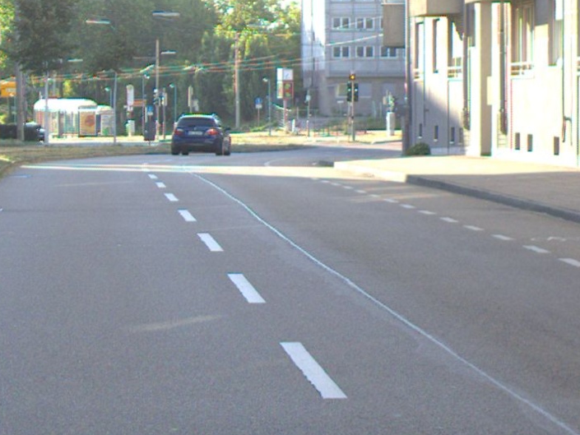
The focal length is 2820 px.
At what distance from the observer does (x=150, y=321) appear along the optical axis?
59.3 feet

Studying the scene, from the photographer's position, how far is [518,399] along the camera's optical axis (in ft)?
44.9

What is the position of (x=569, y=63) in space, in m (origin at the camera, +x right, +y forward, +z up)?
(5.11, 51.68, 2.80)

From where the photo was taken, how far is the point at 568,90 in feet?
170

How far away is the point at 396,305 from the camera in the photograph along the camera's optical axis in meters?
19.2

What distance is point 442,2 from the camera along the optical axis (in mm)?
64260

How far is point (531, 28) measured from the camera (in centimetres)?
5658

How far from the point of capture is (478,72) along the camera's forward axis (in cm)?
6622

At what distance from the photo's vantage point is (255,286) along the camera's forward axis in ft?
68.9

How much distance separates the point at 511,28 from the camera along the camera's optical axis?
199 feet
